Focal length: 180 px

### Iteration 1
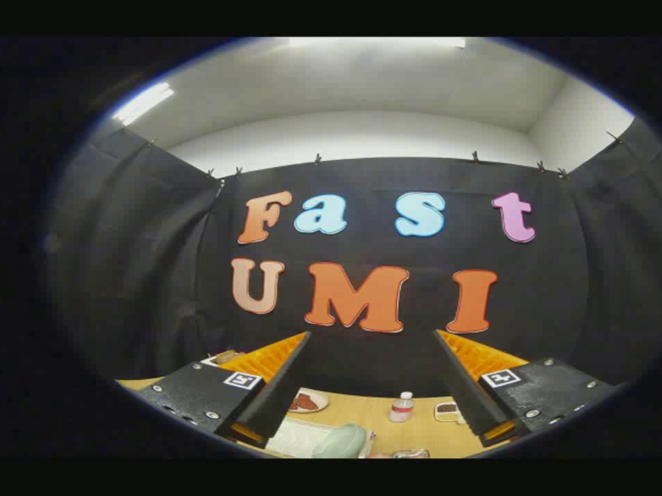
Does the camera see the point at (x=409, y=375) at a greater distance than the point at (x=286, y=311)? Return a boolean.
false

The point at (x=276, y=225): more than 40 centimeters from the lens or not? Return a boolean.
true

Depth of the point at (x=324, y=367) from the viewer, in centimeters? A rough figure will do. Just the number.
67


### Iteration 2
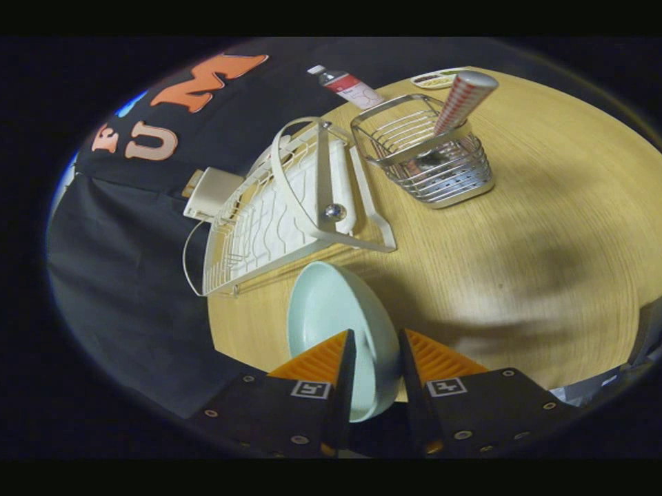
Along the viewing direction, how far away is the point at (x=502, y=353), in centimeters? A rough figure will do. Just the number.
10

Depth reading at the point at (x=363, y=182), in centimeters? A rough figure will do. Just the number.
23

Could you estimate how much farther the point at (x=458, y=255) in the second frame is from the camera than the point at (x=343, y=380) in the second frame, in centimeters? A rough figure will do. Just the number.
7

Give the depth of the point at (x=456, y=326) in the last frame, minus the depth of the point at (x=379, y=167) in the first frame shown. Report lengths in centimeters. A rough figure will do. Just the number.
-71


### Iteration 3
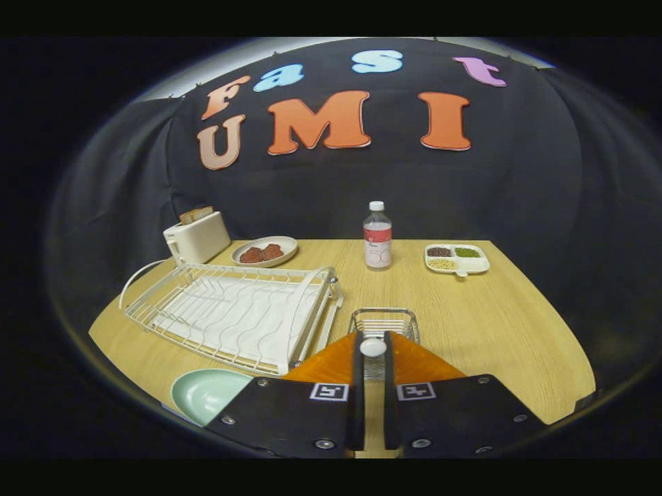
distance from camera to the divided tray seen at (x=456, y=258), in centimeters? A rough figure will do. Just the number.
39

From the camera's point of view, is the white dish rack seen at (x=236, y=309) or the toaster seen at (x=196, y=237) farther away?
toaster

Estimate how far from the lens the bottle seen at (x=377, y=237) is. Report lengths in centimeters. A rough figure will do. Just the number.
38


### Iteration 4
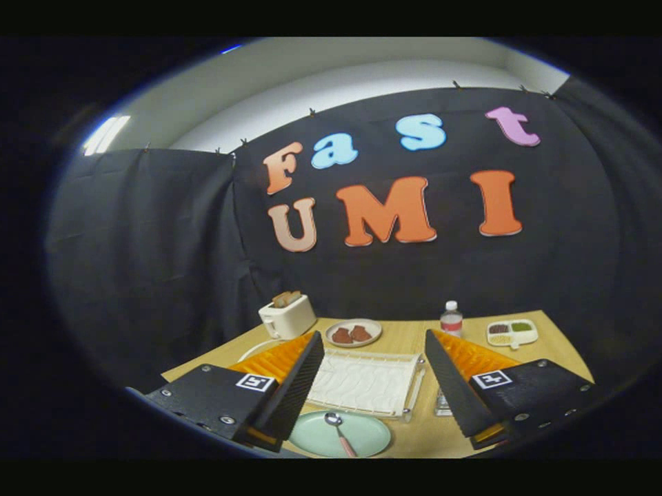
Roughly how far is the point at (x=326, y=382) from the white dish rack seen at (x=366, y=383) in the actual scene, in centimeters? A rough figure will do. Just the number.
11

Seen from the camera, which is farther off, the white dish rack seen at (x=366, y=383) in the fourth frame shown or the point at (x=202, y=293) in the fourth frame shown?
point at (x=202, y=293) in the fourth frame shown

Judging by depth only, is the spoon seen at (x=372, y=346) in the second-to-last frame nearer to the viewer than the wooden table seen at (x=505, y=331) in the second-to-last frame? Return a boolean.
true

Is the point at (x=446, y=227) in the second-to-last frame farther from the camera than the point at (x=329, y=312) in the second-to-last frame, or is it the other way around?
point at (x=446, y=227) in the second-to-last frame

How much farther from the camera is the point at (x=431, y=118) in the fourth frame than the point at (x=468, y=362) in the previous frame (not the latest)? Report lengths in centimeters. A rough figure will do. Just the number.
41

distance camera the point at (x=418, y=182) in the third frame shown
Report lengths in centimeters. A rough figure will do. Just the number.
55

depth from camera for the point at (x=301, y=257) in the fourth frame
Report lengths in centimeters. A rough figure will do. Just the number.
102

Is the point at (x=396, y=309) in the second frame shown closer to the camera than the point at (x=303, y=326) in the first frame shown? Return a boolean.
true

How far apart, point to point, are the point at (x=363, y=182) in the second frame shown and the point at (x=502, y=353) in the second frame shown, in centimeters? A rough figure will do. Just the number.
25

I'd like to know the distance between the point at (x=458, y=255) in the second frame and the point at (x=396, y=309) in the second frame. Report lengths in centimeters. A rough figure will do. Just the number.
9

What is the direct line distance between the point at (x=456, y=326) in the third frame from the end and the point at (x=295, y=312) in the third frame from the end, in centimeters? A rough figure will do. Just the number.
18

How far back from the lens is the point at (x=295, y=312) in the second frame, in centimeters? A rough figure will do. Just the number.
23

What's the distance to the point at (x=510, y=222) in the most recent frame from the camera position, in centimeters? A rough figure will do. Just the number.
48

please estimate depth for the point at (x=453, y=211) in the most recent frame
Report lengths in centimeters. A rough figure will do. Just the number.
61

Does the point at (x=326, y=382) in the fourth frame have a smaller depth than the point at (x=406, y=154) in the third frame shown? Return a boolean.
true

